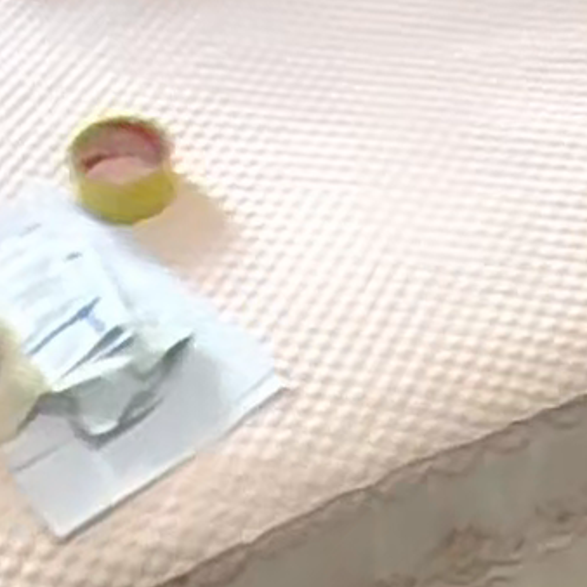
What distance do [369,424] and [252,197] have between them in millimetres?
245

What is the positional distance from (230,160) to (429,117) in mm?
190

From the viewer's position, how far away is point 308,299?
105.7 centimetres

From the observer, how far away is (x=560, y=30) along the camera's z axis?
4.164ft

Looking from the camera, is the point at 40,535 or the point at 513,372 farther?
the point at 513,372

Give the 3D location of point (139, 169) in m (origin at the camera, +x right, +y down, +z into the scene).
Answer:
(-0.134, -0.108, 1.122)

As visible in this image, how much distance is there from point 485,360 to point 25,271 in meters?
0.376

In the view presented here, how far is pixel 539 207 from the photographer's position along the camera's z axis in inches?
44.87

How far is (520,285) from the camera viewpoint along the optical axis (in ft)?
3.563

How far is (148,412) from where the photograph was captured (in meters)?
0.973

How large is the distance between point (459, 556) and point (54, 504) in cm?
35.9

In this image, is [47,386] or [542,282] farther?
[542,282]

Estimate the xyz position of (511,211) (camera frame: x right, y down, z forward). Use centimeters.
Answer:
(19.2, -7.3, 113.7)

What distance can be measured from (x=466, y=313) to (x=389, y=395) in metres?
0.106

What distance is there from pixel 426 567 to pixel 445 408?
14.9 cm

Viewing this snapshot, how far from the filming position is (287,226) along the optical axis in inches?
43.83

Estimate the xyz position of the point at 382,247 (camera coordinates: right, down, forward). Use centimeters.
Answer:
(7.7, -4.0, 110.8)

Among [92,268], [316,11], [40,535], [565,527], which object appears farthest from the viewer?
[316,11]

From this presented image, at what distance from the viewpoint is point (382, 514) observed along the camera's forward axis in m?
1.006

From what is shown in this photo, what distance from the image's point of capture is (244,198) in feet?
3.706

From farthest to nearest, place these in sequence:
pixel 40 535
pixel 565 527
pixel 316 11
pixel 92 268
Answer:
pixel 316 11 > pixel 565 527 > pixel 92 268 > pixel 40 535

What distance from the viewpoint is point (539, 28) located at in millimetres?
1274

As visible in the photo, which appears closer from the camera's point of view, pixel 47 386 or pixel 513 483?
pixel 47 386
